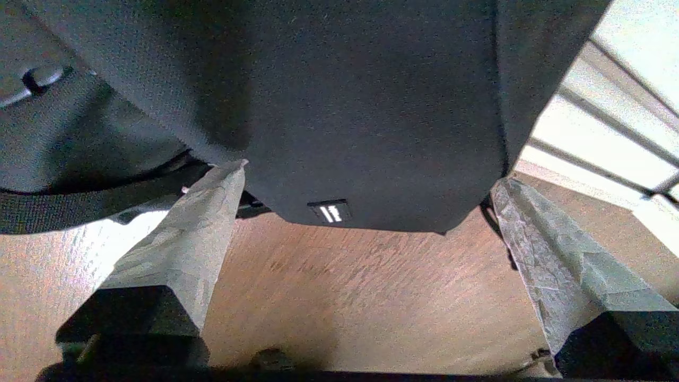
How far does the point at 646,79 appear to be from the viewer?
27.3cm

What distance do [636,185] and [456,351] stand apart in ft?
3.006

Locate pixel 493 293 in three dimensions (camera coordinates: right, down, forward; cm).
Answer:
(36.7, 22.8, 82.0)

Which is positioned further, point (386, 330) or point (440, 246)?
point (386, 330)

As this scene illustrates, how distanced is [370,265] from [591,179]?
29.8 centimetres

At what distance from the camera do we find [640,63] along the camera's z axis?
0.841 ft

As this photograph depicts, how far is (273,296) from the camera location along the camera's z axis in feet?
1.616

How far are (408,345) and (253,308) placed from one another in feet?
1.848

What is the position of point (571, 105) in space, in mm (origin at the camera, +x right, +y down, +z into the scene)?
(184, -74, 271)

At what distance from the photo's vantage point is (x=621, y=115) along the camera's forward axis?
11.94 inches

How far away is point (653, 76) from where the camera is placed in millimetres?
272

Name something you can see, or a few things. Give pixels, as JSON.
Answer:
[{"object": "bag", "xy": [345, 106]}]

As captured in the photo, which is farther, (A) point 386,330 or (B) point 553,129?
(A) point 386,330

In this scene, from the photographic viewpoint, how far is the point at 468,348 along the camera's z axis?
1183 millimetres

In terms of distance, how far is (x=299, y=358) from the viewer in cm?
71.3

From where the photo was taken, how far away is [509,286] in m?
0.824

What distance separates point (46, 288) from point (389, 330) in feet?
2.064

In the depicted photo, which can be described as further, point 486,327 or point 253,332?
point 486,327
